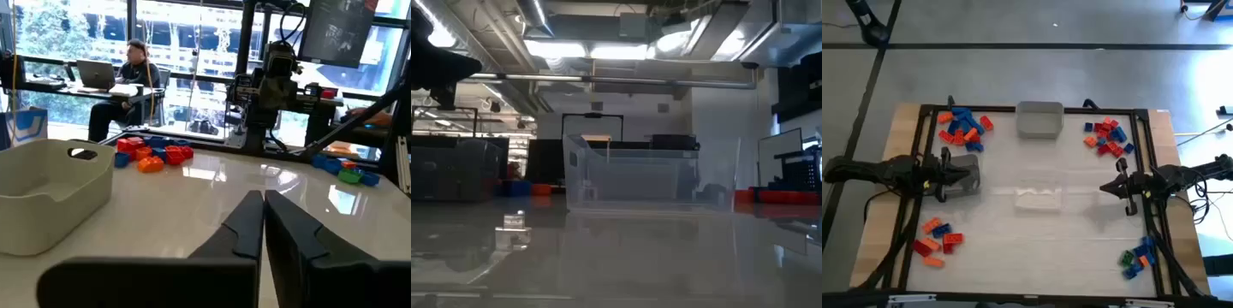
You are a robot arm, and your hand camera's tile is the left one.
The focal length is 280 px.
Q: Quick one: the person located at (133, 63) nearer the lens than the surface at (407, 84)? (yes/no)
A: no
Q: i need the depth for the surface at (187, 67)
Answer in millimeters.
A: Estimated at 3383 mm.
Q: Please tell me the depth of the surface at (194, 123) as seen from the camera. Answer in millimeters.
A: Approximately 3524 mm.
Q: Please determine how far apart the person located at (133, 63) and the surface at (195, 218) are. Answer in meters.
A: approx 2.630 m
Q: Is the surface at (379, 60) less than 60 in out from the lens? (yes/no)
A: no
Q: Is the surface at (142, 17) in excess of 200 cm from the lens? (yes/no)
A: yes
